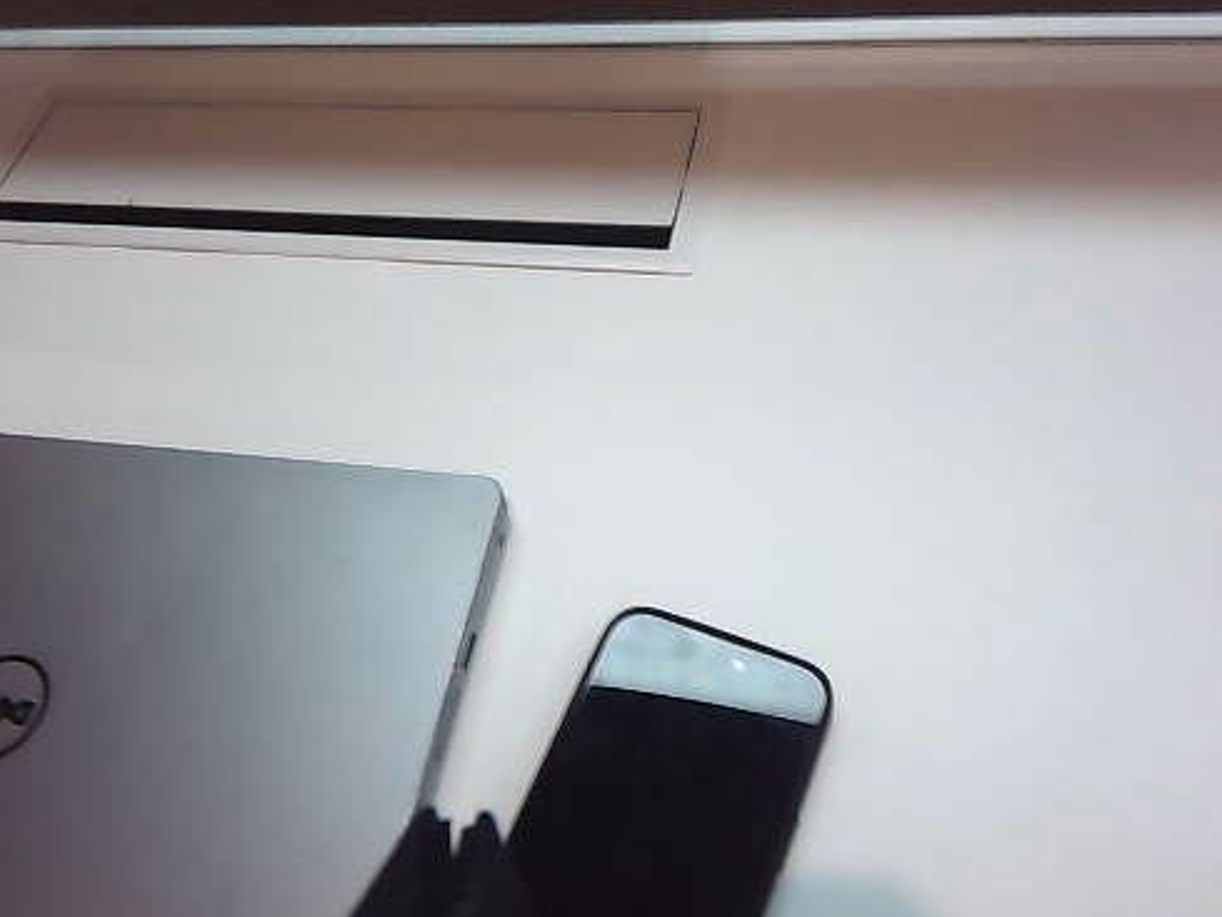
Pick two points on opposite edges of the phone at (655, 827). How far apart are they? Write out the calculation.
Real span ≈ 8.1 cm
Endpoints: (532, 782), (781, 874)
Span in the image = √((781 - 532)² + (874 - 782)²) = 265 px
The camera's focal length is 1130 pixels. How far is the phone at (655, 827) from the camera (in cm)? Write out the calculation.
Depth = focal length × real span / span in the image = 1130 × 8.1 / 265 = 34.5 cm
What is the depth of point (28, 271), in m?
0.575
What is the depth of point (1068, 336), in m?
0.445
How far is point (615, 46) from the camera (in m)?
0.599
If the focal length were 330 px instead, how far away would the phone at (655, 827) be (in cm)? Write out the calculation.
Depth = focal length × real span / span in the image = 330 × 8.1 / 265 = 10.1 cm
